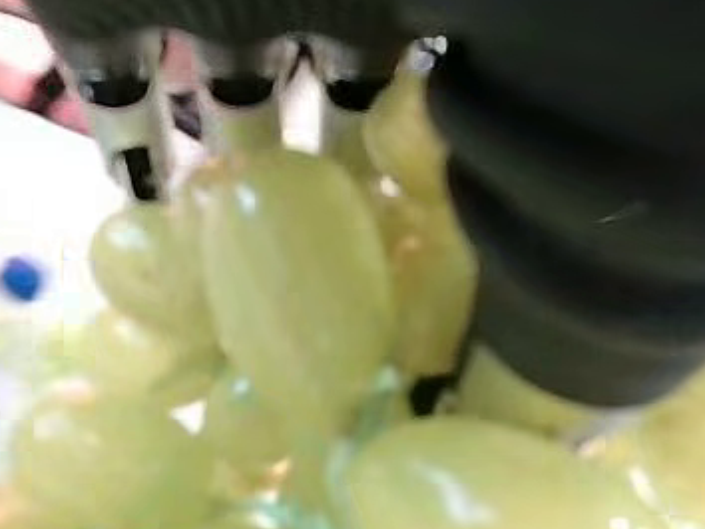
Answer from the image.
Question: What's the camera's distance to the spot at (425,146)?
1) 17.9cm
2) 10.3cm
3) 5.9cm
4) 31.3cm
Answer: 2) 10.3cm

Question: What's the camera's distance to the spot at (606,404)?
1) 6.8cm
2) 13.1cm
Answer: 1) 6.8cm

Question: What's the camera's distance to the spot at (353,187)?
1) 4.3cm
2) 34.8cm
3) 17.3cm
4) 8.6cm
Answer: 4) 8.6cm

Question: What's the camera's distance to the spot at (445,177)?
1) 22.2cm
2) 7.0cm
3) 12.5cm
Answer: 2) 7.0cm

Question: What's the camera's distance to the spot at (90,458)?
1) 2.1cm
2) 7.4cm
3) 4.0cm
4) 13.9cm
Answer: 2) 7.4cm

Question: What's the camera's distance to the spot at (190,440)?
1) 4.8cm
2) 2.9cm
3) 8.2cm
Answer: 3) 8.2cm

Question: Can you tell if the spot at (333,315) is more than 4.5cm away from the camera?
1) Yes
2) No
Answer: 1) Yes

